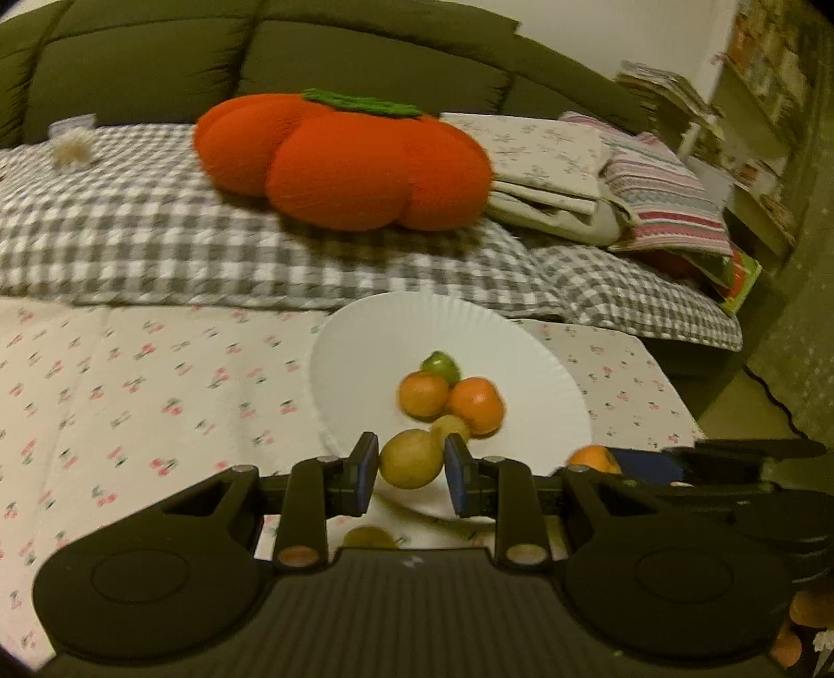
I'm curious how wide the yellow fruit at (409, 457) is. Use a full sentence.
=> In reality, the yellow fruit at (409, 457) is 2.5cm wide.
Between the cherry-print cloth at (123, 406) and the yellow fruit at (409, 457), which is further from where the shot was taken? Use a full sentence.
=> Out of the yellow fruit at (409, 457) and the cherry-print cloth at (123, 406), the one further from the camera is the cherry-print cloth.
